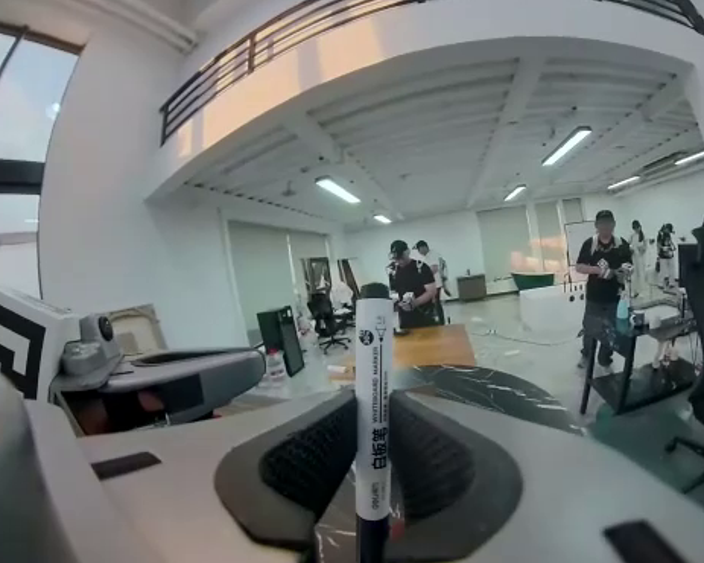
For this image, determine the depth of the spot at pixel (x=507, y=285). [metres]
5.218
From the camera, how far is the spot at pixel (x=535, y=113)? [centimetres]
184.8
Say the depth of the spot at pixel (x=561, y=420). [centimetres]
40.9
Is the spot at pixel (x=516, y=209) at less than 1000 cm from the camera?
Yes.
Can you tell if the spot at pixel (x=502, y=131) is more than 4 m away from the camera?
No.
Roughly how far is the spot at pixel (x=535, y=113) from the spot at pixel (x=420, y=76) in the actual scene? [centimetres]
167.9
